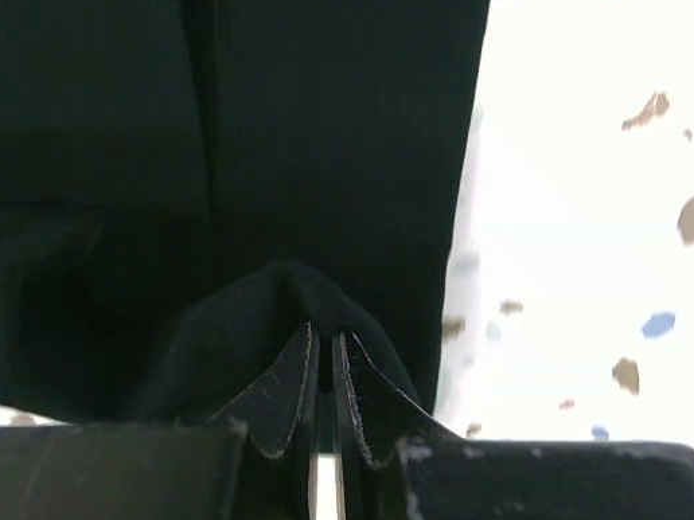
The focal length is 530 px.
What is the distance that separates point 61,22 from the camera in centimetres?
22.5

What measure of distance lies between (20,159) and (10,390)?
107mm

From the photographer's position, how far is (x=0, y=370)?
214 mm

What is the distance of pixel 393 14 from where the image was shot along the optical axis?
0.669 feet

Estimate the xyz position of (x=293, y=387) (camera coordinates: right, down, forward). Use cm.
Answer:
(-1.0, 2.3, 9.5)

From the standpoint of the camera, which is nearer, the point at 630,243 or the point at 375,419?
the point at 375,419

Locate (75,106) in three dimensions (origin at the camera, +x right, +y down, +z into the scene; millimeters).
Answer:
(-121, -69, 233)

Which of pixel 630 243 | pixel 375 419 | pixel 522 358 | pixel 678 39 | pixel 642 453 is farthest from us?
pixel 522 358

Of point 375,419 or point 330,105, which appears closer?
point 375,419

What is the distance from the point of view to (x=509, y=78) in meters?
0.209

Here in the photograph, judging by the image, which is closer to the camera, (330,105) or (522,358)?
(330,105)

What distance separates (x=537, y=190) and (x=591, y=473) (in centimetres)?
20.1

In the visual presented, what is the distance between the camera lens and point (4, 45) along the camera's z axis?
23.2 centimetres

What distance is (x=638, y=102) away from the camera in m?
0.204

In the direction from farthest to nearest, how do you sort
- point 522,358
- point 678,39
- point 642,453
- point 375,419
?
point 522,358 → point 678,39 → point 375,419 → point 642,453

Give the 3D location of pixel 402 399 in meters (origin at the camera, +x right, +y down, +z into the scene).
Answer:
(0.010, 0.024, 0.091)

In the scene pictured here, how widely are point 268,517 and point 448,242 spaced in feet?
0.607

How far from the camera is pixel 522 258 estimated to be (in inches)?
8.92

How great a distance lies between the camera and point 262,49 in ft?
0.699

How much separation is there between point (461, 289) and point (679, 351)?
9.5 centimetres

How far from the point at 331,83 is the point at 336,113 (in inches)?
0.46

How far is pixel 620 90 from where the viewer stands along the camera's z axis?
0.670 feet
